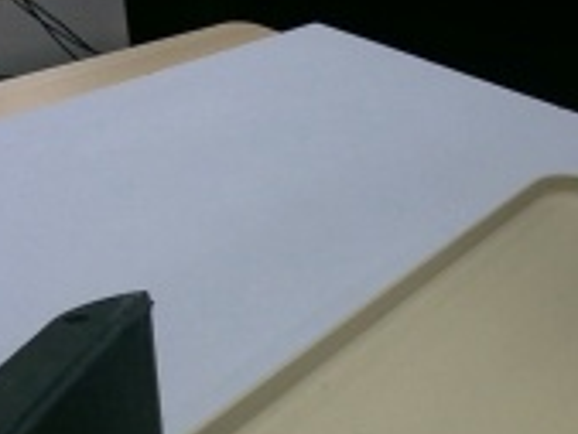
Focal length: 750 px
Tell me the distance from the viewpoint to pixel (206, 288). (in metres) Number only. 0.371
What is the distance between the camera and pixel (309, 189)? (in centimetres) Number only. 46.3
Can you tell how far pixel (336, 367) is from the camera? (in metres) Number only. 0.318
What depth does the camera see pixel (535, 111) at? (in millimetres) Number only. 586
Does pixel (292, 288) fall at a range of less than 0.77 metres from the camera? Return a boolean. true
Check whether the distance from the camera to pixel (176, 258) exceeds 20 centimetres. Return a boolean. true
